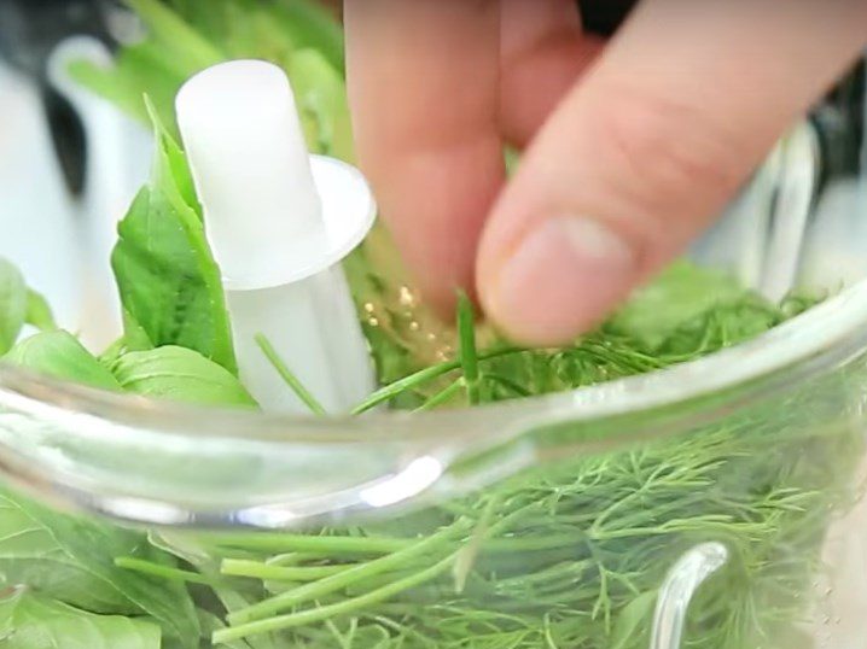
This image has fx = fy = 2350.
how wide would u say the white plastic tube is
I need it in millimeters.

Approximately 22 millimeters.

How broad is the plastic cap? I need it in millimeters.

Approximately 14 millimeters.

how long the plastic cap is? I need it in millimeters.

Approximately 28 millimeters.

